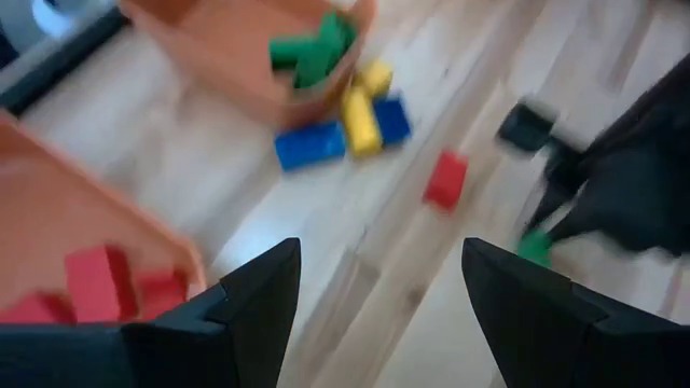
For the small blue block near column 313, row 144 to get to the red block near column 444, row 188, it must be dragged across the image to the right.
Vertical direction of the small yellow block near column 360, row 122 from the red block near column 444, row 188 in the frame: up
